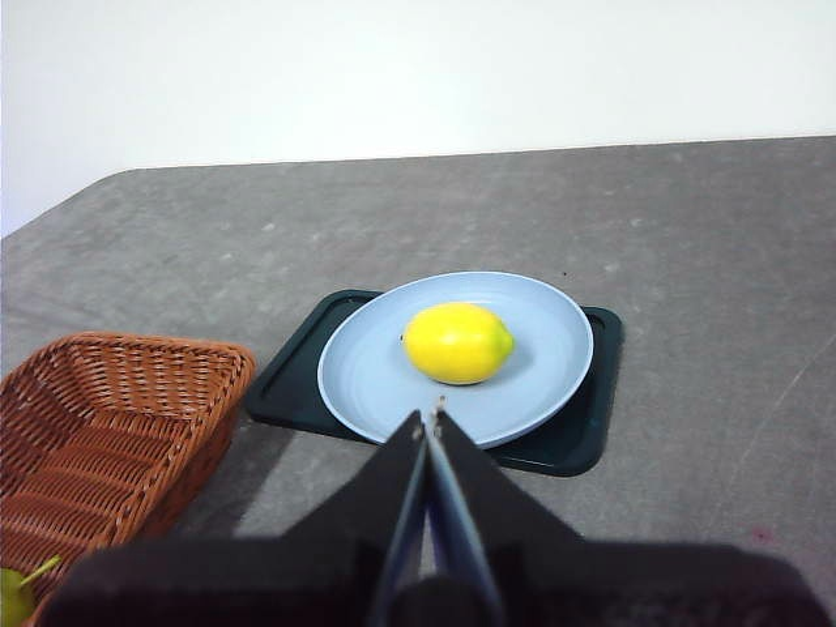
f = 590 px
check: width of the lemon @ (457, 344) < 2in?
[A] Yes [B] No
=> B
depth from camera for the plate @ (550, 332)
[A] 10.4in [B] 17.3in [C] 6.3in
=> B
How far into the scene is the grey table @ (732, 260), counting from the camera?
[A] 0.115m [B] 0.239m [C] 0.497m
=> C
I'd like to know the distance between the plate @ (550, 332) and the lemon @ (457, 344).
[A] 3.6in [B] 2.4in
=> A
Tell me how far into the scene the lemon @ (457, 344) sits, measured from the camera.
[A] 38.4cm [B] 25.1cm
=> A
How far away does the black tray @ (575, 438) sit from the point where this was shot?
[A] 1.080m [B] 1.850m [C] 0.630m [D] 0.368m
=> D
